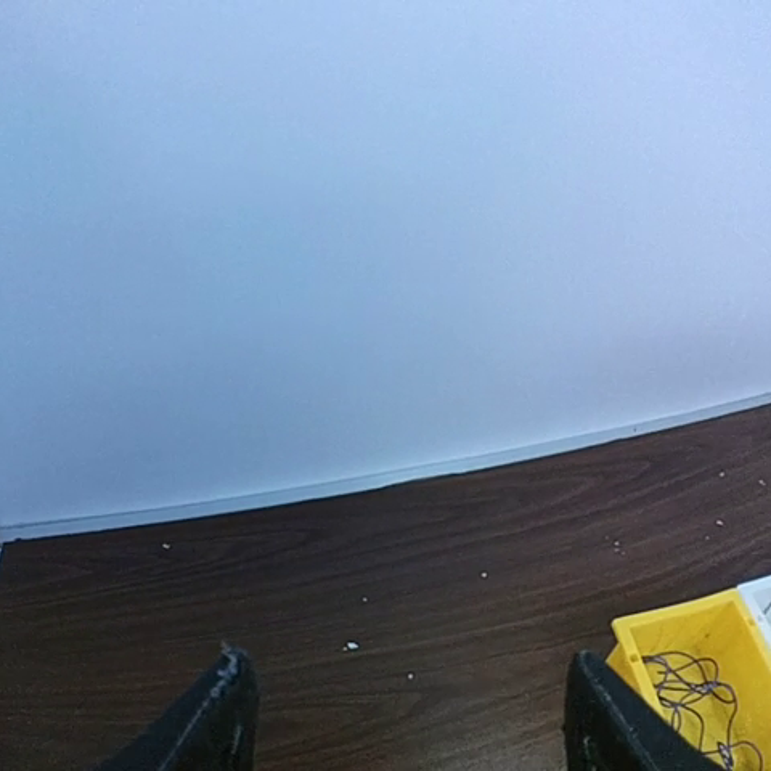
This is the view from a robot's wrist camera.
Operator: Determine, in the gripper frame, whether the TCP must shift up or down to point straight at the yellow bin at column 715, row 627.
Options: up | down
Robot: down
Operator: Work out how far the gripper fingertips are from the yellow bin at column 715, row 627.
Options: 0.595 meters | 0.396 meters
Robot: 0.396 meters
